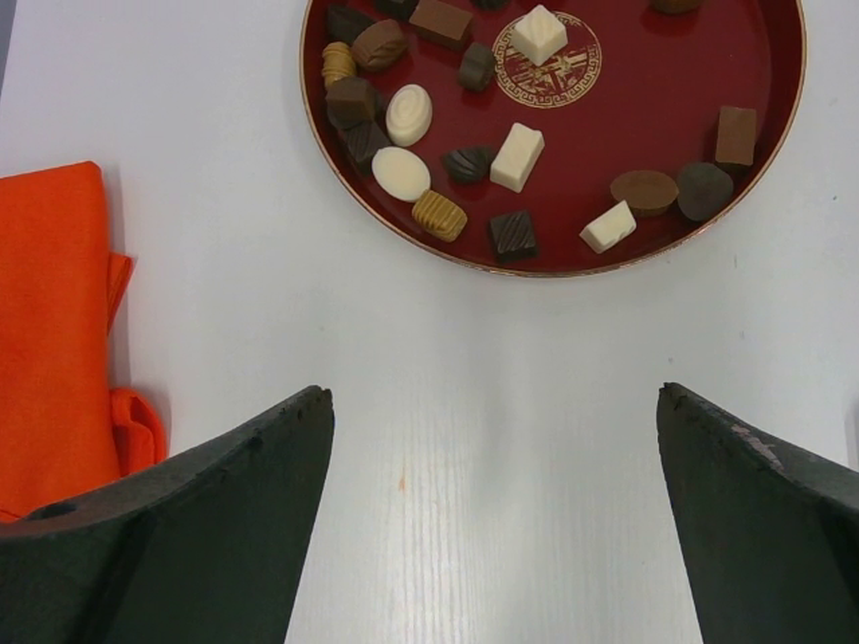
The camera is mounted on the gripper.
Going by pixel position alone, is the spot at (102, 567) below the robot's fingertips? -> yes
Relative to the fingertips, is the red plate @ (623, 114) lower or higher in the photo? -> higher
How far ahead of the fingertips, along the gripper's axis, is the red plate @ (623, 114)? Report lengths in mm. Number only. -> 245
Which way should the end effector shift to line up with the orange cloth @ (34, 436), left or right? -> left
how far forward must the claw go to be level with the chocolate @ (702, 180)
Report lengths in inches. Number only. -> 7.4
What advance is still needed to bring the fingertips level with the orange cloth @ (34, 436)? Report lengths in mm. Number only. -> 76
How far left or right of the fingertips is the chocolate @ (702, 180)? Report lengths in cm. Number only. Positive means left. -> -11.8
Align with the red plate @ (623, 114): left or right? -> right
